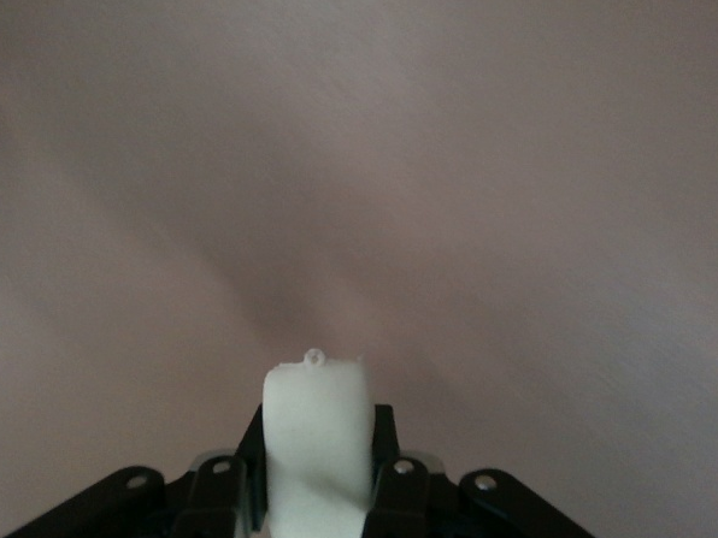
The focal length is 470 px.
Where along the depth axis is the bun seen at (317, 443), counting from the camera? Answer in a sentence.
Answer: Seen from the camera, the bun seen at (317, 443) lies at a depth of 13.0 centimeters.
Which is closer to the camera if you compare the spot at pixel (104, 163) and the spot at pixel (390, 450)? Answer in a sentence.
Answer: Measured from the camera, the closer of the spot at pixel (104, 163) and the spot at pixel (390, 450) is the spot at pixel (390, 450).
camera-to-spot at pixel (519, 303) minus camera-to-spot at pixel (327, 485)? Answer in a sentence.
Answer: The additional distance from the camera to the spot at pixel (519, 303), beyond the spot at pixel (327, 485), is 9.5 centimeters.
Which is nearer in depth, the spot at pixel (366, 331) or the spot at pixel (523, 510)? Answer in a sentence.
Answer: Between the spot at pixel (366, 331) and the spot at pixel (523, 510), the one that comes first in depth is the spot at pixel (523, 510).
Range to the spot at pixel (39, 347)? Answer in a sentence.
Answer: The distance from the camera to the spot at pixel (39, 347) is 27.5 centimeters.
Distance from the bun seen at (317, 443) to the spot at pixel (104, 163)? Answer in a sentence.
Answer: distance from the spot at pixel (104, 163) to the bun seen at (317, 443) is roughly 19.7 centimeters
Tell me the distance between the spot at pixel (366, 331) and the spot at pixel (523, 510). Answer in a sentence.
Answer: distance from the spot at pixel (366, 331) to the spot at pixel (523, 510) is roughly 14.4 centimeters
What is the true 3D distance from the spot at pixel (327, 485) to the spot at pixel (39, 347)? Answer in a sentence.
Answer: A straight line from the spot at pixel (327, 485) to the spot at pixel (39, 347) would be 23.5 centimeters long.
